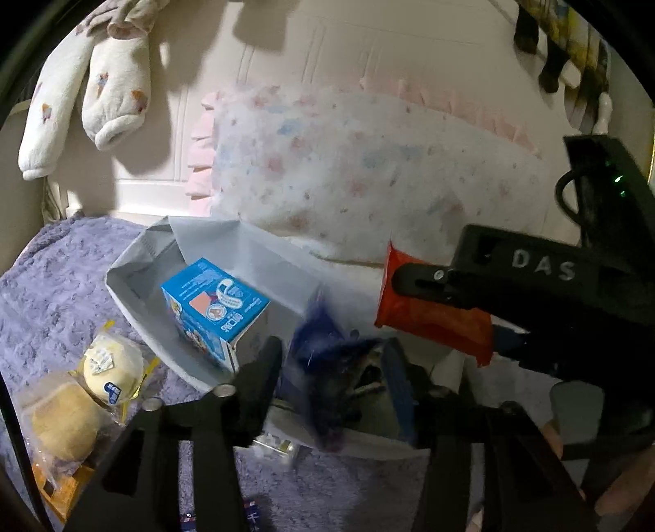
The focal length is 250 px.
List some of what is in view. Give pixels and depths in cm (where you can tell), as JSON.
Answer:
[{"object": "blue carton", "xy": [215, 308], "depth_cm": 19.9}, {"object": "blurred dark blue packet", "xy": [327, 368]}, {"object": "red packet", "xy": [433, 315], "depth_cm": 13.3}, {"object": "floral pillow", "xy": [368, 172], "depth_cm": 28.2}, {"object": "purple blanket", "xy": [61, 286]}, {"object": "grey fabric bin", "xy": [262, 254], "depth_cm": 25.6}]

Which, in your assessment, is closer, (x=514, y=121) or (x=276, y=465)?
(x=276, y=465)

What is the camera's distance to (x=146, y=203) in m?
0.398

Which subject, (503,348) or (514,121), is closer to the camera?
(503,348)

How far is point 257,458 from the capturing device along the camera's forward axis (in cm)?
17.4

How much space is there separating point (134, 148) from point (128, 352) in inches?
15.86

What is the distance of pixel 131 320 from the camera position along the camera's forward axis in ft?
0.538

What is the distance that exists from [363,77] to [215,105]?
0.228 meters

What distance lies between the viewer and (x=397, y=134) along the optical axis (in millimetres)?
282

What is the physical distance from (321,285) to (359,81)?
12.85 inches

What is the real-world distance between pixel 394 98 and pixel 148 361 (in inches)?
17.96

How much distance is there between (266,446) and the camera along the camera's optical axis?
0.177 metres

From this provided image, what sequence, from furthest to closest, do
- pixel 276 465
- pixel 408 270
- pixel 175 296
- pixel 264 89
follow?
pixel 264 89 → pixel 175 296 → pixel 276 465 → pixel 408 270

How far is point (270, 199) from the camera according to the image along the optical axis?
0.942ft

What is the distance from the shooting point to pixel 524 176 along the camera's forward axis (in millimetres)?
291

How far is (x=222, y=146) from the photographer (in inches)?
10.64

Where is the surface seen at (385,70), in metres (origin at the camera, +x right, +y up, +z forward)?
(0.083, 0.330, 0.289)

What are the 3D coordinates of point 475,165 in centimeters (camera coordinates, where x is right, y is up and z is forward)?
(20.2, 16.1, 28.9)
